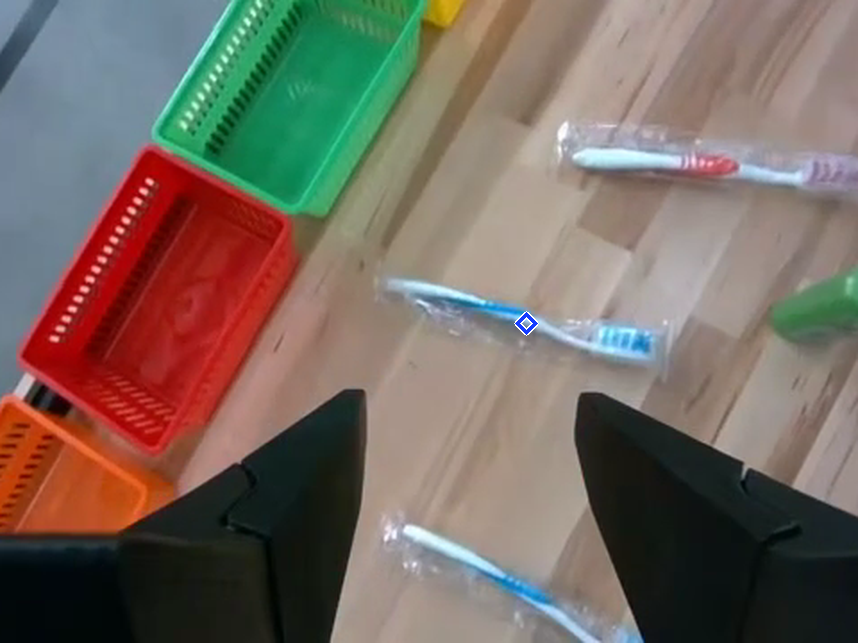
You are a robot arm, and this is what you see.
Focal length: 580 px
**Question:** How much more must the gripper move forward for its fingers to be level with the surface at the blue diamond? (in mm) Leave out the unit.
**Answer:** 225

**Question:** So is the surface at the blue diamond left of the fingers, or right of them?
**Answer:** right

